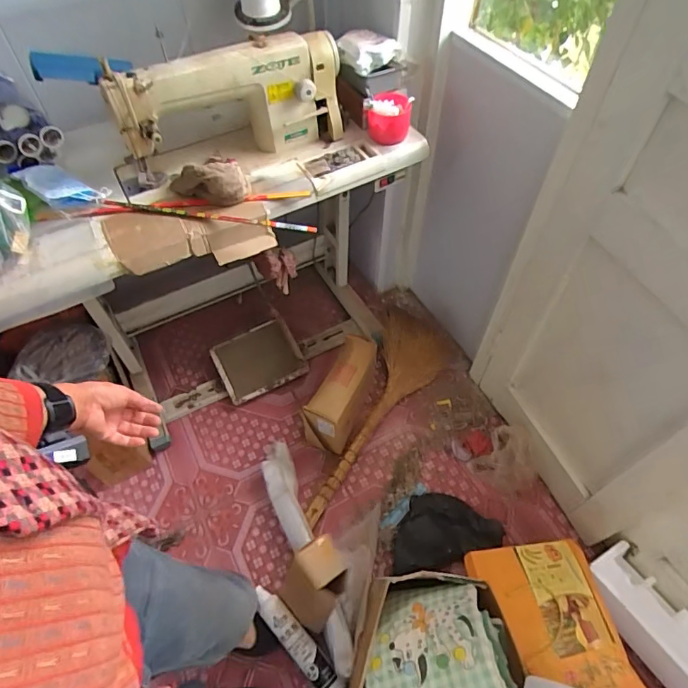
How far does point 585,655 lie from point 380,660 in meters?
0.450

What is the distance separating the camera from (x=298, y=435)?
1.445 metres

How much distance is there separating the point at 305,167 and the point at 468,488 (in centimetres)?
96.9

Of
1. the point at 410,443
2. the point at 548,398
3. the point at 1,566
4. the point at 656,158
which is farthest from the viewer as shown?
the point at 410,443

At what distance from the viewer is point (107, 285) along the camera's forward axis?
938 mm

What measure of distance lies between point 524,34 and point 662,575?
4.615ft

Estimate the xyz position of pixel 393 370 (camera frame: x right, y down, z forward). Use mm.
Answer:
(158, 85, 1515)

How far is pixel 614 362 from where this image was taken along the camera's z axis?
1.024m

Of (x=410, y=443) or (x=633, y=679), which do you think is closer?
(x=633, y=679)

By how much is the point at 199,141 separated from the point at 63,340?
0.650m

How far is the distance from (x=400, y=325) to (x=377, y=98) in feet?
2.514

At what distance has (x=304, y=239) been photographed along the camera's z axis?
62.97 inches

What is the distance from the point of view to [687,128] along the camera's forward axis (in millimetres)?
705

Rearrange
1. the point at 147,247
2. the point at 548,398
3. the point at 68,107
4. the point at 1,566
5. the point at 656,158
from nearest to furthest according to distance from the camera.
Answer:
the point at 1,566
the point at 656,158
the point at 147,247
the point at 68,107
the point at 548,398

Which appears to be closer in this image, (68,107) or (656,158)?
(656,158)

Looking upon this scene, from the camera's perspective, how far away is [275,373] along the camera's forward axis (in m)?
1.514

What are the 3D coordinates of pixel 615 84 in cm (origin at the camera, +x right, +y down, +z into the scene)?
(42.9, -41.0, 74.5)

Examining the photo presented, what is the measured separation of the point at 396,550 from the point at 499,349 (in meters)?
0.621

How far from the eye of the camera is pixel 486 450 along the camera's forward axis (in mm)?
1390

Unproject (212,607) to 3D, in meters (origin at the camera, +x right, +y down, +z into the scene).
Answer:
(-0.188, 0.379, 0.676)

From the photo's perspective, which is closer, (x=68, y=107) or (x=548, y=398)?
(x=68, y=107)

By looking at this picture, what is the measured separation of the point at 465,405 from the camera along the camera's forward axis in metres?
1.484

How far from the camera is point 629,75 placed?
72.5 cm
